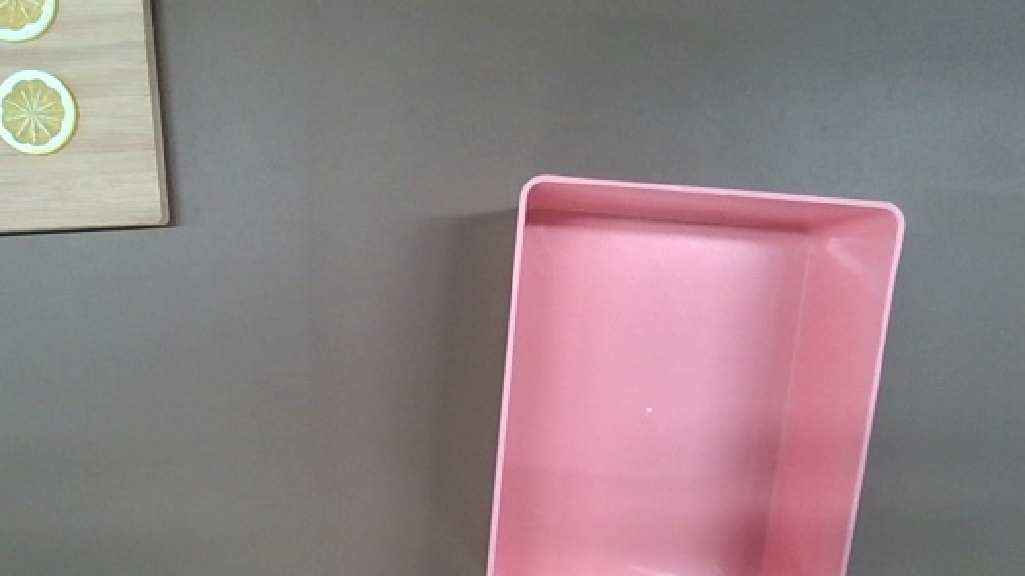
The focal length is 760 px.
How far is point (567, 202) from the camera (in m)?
0.531
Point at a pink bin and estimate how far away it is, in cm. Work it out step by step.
Position in the image: (696, 342)
Opposite edges: (503, 413), (865, 445)
Apparent size = √((865 − 503)² + (445 − 413)²) = 363 px
True size ≈ 25.1 cm
Distance = focal length × true size ÷ apparent size = 760 × 25.1 ÷ 363 = 52.6 cm
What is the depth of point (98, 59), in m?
0.545
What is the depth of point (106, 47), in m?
0.543
